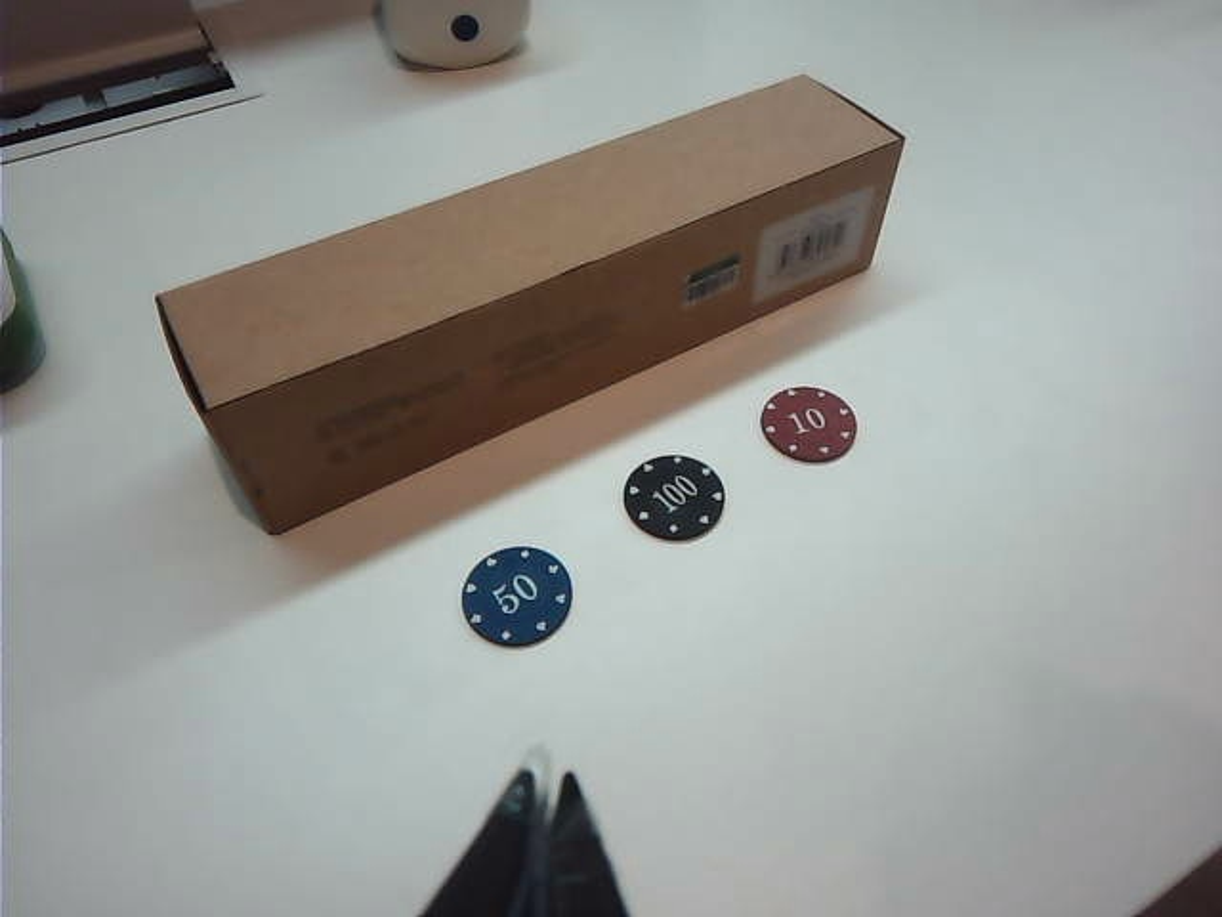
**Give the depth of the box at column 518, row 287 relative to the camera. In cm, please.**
30.2 cm

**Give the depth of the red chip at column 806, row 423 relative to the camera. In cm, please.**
35.1 cm

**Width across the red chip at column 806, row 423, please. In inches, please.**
1.5 in

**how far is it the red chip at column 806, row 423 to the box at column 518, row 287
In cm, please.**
12.9 cm

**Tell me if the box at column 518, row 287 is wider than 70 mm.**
yes

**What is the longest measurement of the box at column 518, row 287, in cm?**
28.7 cm

